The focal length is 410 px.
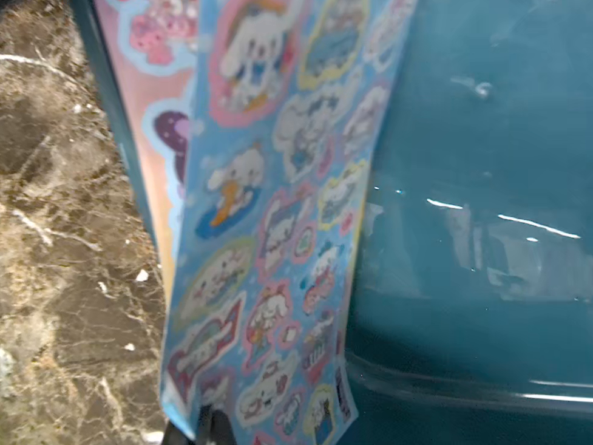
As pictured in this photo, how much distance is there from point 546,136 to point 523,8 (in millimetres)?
37

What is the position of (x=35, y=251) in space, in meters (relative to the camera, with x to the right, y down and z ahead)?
(-0.166, 0.019, 0.231)

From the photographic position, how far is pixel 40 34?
31.5 cm

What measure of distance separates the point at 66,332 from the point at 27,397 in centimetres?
3.6

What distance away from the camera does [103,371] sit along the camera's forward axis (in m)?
0.20

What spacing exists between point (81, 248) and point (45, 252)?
0.03 meters

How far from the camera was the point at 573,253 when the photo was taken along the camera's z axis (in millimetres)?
160

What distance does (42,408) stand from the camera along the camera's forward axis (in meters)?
0.20

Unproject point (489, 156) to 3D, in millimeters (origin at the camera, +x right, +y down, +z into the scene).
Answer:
(59, -20, 150)

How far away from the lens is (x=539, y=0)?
0.12m

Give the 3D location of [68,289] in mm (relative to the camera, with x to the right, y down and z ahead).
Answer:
(-134, 38, 219)

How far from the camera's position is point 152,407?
0.19m

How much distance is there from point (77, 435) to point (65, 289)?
0.241 feet

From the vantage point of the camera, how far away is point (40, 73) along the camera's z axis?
0.969 feet

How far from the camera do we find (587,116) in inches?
5.48

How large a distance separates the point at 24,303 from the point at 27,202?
0.07 meters

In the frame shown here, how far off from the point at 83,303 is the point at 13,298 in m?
0.05

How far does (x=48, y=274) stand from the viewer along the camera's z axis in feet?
0.74
